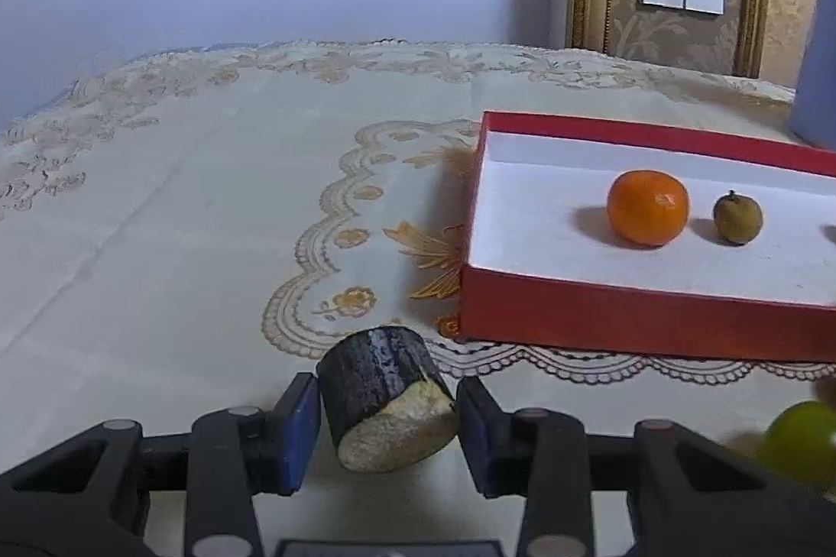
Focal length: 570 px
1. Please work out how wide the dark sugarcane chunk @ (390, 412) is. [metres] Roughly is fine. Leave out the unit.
0.03
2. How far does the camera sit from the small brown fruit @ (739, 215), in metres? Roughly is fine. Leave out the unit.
0.26
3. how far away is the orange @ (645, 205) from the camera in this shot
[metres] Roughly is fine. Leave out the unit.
0.26
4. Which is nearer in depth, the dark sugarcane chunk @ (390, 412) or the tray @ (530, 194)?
dark sugarcane chunk
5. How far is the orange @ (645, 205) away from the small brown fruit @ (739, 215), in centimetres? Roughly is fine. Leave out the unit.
6
